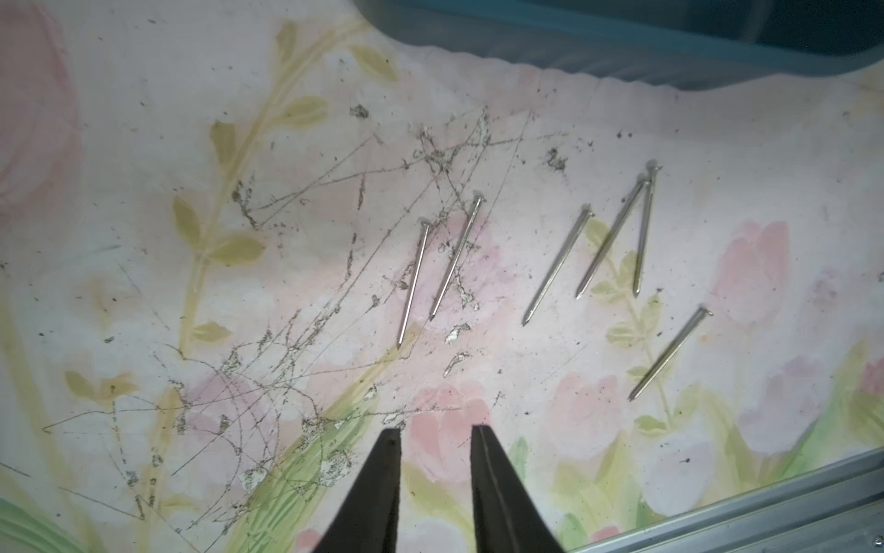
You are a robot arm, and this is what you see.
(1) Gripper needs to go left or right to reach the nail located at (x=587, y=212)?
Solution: right
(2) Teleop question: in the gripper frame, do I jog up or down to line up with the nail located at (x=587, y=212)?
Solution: up
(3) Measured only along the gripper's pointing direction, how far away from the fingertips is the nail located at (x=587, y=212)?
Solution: 115 millimeters
